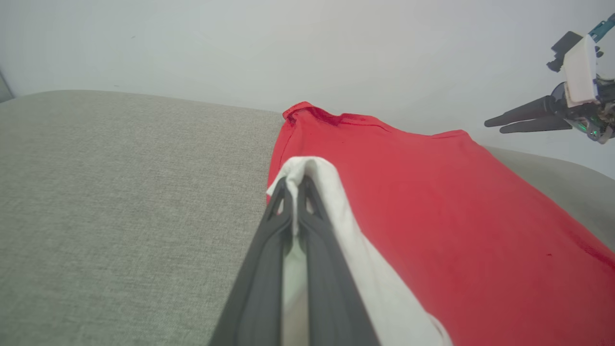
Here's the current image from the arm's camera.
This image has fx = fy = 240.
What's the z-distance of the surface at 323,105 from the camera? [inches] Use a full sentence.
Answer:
The surface at 323,105 lies at roughly 21.8 inches from the camera.
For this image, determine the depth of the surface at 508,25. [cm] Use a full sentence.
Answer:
The range from the camera to the surface at 508,25 is 46.9 centimeters.
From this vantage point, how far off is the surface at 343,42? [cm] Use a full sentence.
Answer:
The surface at 343,42 has a depth from the camera of 48.0 centimeters.
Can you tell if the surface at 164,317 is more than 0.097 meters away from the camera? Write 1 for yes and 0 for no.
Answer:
1
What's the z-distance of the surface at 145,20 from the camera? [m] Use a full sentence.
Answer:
The range from the camera to the surface at 145,20 is 0.446 meters.
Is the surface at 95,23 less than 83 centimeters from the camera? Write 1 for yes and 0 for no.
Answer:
1
